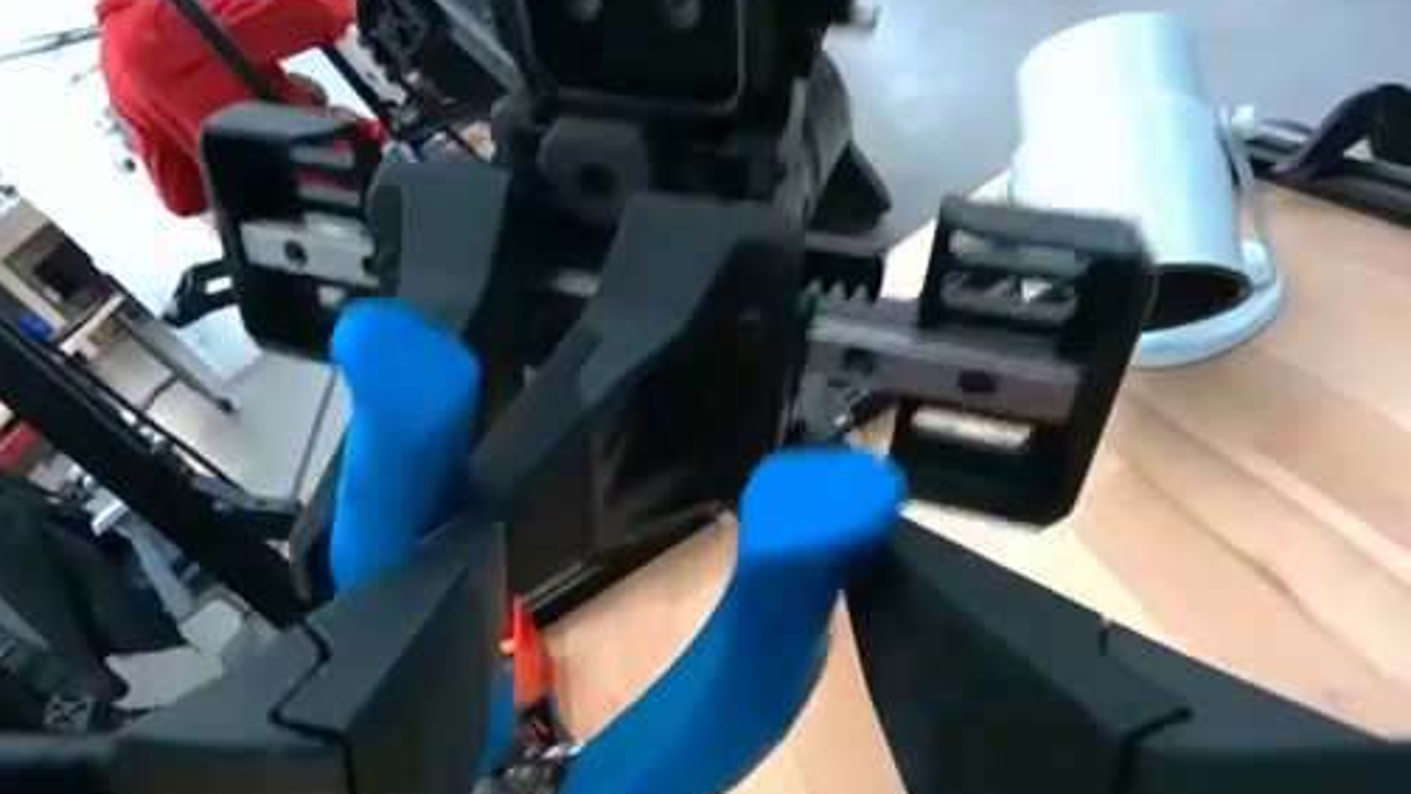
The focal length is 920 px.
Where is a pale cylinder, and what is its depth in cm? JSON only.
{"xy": [1137, 152], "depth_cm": 46.3}
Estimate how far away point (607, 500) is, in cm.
14.6
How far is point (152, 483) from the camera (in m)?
0.633
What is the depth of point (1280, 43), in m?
2.088
